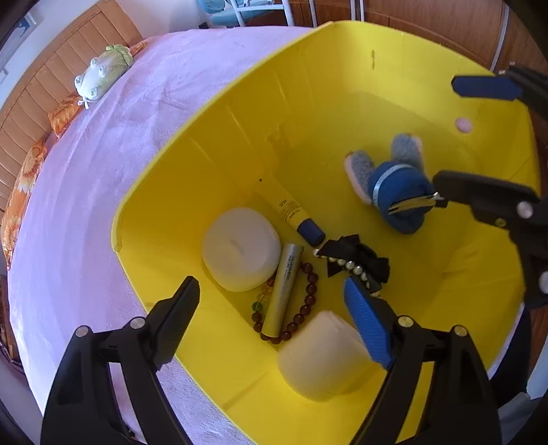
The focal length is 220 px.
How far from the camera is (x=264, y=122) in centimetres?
19.5

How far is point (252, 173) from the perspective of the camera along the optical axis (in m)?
0.22

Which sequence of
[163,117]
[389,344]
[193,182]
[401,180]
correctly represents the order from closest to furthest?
1. [389,344]
2. [401,180]
3. [193,182]
4. [163,117]

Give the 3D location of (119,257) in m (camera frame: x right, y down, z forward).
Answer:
(-0.103, 0.023, 0.116)

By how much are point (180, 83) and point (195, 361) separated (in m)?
0.53

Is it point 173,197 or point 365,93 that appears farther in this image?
point 365,93

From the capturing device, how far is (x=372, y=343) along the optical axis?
2.91 inches

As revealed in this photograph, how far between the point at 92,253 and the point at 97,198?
0.11 m

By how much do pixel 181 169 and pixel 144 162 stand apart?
0.22 meters

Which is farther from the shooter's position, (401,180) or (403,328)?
(401,180)

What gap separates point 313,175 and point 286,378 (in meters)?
0.19

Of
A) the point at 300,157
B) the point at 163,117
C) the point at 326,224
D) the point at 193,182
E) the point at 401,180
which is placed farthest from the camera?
the point at 163,117

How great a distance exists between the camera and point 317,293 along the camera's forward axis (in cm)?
18.1

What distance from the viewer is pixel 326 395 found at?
10.8cm

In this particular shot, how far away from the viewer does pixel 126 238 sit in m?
0.13

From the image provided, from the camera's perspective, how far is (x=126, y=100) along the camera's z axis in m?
0.46

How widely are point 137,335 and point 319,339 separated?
4.17 inches

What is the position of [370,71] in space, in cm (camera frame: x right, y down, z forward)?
(12.9, -20.1, 21.4)

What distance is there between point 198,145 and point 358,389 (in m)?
0.25

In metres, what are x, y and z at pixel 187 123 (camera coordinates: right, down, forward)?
(-0.064, -0.075, 0.140)

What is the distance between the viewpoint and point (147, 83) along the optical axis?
0.46m

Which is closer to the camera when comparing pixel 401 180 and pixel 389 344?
pixel 389 344

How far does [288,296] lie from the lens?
174 millimetres
